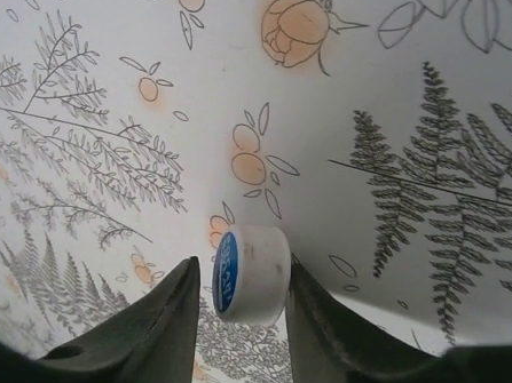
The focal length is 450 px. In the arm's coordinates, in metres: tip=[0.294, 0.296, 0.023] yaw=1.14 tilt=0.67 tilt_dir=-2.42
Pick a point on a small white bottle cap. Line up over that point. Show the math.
Small white bottle cap: pixel (251, 277)
Going straight down, the gripper lands at: (242, 270)
Offset right in the picture ≈ 0.012 m
Offset up in the picture ≈ 0.012 m
Picture right, in the arm's axes = (cos(yaw), sin(yaw)) = (cos(1.14), sin(1.14)) = (0.418, 0.909)
Picture up, in the arm's axes = (-sin(yaw), cos(yaw)) = (-0.909, 0.418)
Move = offset right * picture right + offset up * picture up = 0.012 * (0.418, 0.909) + 0.012 * (-0.909, 0.418) = (-0.006, 0.016) m
Goal = tip + move = (0.294, 0.296) + (-0.006, 0.016) = (0.288, 0.312) m
Length of the move = sqrt((-0.006)^2 + 0.016^2) = 0.017 m
Lined up before the move (within 0.02 m)? 0.017 < 0.02, so yes
